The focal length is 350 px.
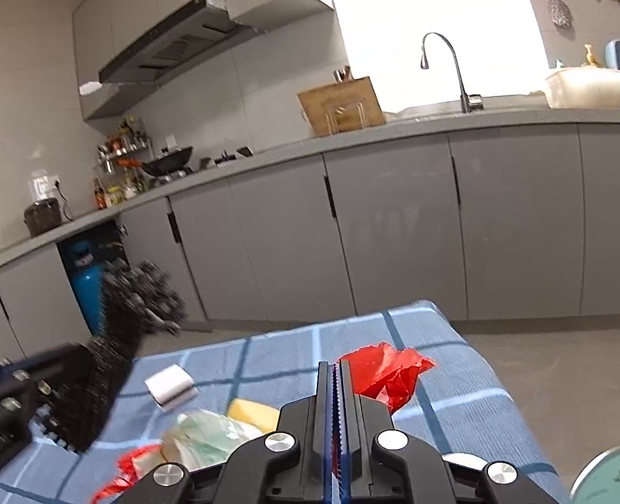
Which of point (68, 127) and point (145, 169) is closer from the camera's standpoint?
point (145, 169)

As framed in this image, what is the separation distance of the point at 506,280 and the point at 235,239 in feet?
3.498

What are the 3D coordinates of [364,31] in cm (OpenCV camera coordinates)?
(24.8, -108.1, 147.4)

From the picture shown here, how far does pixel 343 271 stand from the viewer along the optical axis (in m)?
1.309

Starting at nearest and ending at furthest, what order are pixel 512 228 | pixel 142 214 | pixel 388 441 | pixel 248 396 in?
pixel 388 441 < pixel 248 396 < pixel 512 228 < pixel 142 214

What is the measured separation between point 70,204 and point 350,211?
188.9cm

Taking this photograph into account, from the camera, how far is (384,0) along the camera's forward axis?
1374 millimetres

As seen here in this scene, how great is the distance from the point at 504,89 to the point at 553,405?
1.298 m

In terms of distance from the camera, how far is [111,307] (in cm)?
16.6

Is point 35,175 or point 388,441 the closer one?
point 388,441

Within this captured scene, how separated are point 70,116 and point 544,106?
2.792 meters

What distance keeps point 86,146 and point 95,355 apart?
2.542 m

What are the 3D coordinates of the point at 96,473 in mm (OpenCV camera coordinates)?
(-246, 240, 286)

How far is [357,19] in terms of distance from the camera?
1463 mm

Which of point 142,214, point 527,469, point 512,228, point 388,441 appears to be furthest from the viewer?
point 142,214

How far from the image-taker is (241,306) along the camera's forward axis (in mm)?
1596

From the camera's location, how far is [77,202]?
78.90 inches

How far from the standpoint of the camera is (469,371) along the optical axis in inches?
13.25

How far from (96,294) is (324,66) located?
1691 mm

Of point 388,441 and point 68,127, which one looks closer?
point 388,441

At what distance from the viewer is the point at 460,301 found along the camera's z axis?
3.770 ft

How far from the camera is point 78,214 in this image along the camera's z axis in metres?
2.002

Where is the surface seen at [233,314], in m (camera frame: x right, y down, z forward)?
(-0.366, 0.294, 1.642)
